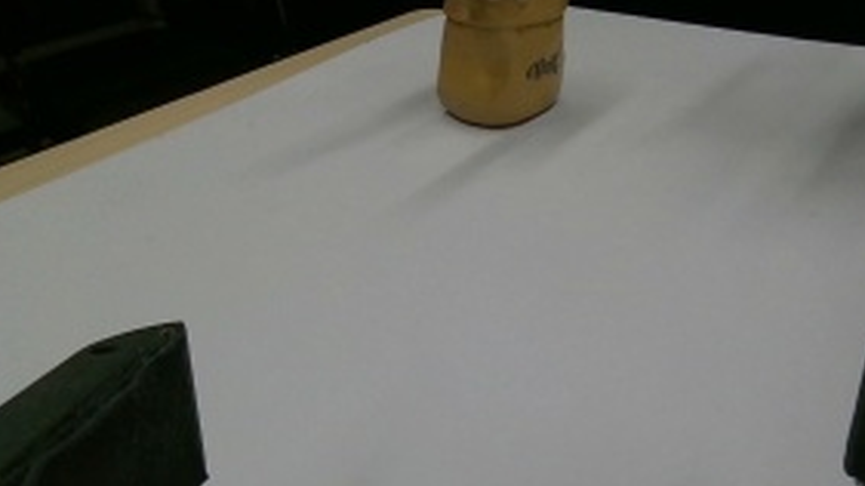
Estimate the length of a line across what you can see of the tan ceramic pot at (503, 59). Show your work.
Real size ≈ 7.7 cm
Edge pixels: (440, 45), (563, 55)
Size in pixels = √((563 - 440)² + (55 - 45)²) = 123 px
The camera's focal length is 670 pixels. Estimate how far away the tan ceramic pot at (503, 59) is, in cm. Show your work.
Depth = focal length × real size / size in pixels = 670 × 7.7 / 123 = 41.9 cm
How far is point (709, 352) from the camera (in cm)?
26.1
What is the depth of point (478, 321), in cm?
27.9
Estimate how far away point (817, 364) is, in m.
0.253
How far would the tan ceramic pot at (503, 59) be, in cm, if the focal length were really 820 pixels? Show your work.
Depth = focal length × real size / size in pixels = 820 × 7.7 / 123 = 51.3 cm
